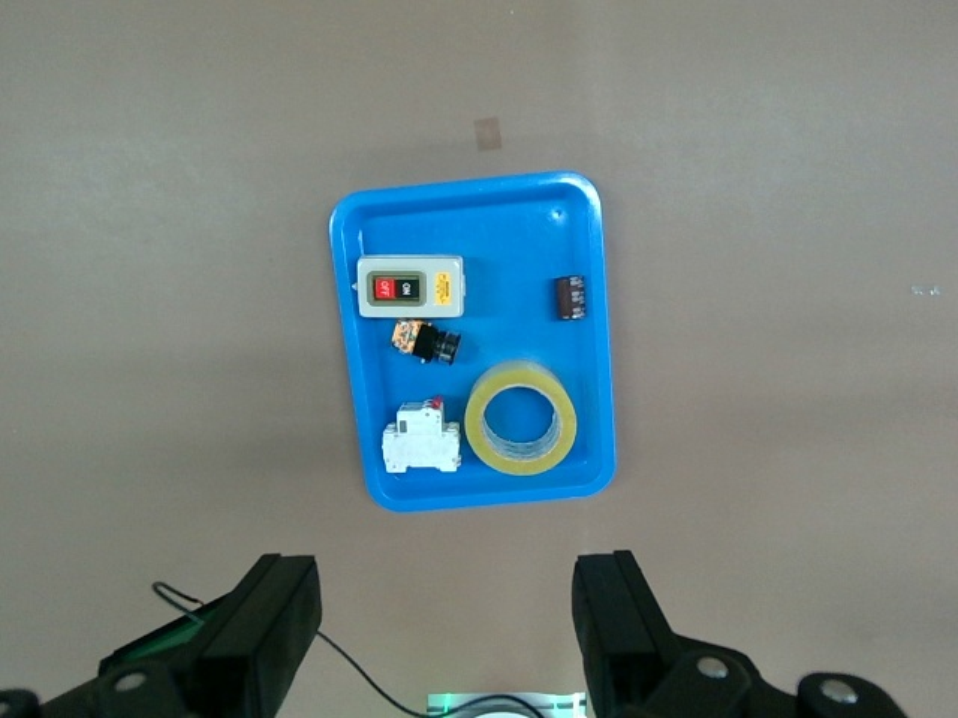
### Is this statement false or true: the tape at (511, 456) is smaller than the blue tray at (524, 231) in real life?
true

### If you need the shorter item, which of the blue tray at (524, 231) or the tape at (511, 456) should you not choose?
the blue tray

